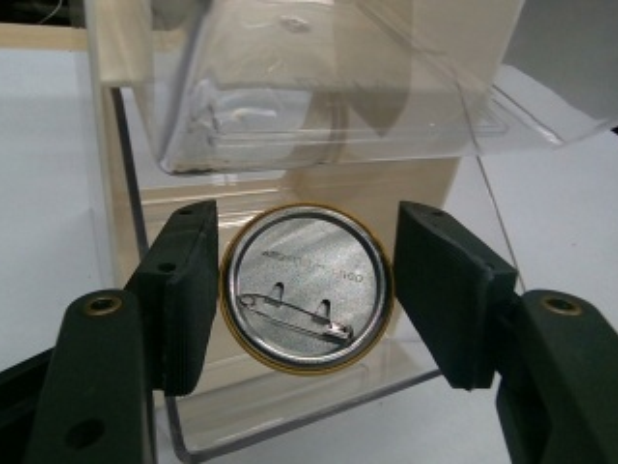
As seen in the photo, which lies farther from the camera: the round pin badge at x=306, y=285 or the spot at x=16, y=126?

The spot at x=16, y=126

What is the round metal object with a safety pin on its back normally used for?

Wearing on clothes or bags as decoration.

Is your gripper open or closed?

My gripper is partly open, with its two jaws apart.

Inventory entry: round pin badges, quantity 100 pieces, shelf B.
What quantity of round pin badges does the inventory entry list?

The entry lists 100 pieces.

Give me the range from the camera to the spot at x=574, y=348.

6.3 cm

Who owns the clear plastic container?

I can't tell from the photo who owns it.

